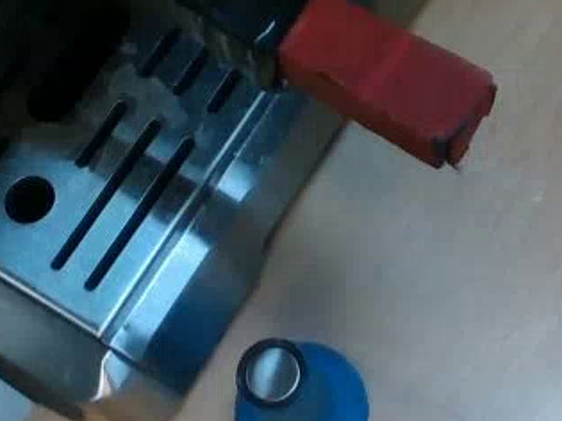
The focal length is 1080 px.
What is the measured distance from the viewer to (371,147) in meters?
0.44

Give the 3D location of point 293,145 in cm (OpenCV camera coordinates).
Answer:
(0.5, -2.4, 40.4)

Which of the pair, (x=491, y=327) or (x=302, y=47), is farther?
(x=491, y=327)

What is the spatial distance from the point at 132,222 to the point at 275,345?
78mm

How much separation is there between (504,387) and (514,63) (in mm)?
135

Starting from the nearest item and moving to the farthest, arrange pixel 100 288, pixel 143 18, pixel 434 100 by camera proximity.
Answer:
1. pixel 434 100
2. pixel 100 288
3. pixel 143 18

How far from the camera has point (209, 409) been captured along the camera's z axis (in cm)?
41.6

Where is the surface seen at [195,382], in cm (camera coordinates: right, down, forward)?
(-3.3, 6.7, 42.0)

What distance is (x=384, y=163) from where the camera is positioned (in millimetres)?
439

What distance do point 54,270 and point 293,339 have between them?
0.10 m

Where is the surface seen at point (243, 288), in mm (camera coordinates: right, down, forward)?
(-14, 30, 414)

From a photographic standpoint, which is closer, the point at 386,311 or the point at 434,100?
the point at 434,100

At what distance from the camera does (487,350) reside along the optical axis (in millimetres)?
405

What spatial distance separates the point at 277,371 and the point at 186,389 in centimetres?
7.8

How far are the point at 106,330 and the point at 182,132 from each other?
7.8cm

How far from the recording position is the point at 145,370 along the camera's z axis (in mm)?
382

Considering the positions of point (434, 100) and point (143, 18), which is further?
point (143, 18)

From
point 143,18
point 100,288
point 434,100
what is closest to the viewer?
point 434,100

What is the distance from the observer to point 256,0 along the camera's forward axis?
24.7 cm

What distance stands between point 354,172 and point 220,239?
7.8 centimetres

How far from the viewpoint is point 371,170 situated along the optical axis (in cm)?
43.9

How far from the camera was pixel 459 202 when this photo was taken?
428 mm

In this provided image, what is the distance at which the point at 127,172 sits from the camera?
39.9 centimetres
